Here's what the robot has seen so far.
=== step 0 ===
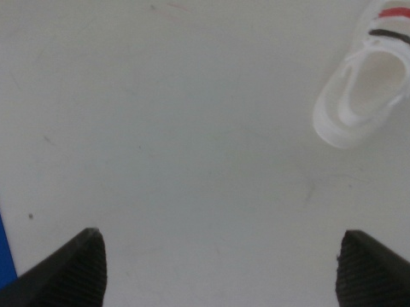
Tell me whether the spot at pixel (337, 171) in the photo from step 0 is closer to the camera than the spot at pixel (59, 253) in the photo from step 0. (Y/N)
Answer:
N
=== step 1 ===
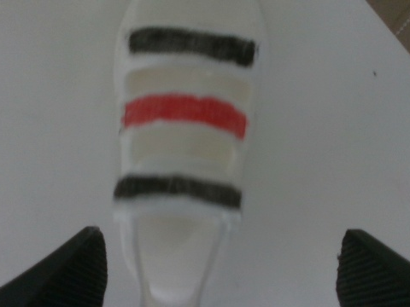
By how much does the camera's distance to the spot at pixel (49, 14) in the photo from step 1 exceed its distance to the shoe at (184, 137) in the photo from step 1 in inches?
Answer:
1.4
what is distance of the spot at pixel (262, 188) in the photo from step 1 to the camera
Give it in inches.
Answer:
6.8
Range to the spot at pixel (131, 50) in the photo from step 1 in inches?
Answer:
4.8
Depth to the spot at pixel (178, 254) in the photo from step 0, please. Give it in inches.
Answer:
11.0
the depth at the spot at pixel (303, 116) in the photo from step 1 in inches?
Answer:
6.5
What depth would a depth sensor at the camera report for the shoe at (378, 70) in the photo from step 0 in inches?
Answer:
9.0
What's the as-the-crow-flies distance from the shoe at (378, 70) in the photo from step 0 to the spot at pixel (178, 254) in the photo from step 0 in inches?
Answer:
7.0
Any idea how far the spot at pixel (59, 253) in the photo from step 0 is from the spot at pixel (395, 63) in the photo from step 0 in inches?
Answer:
8.5
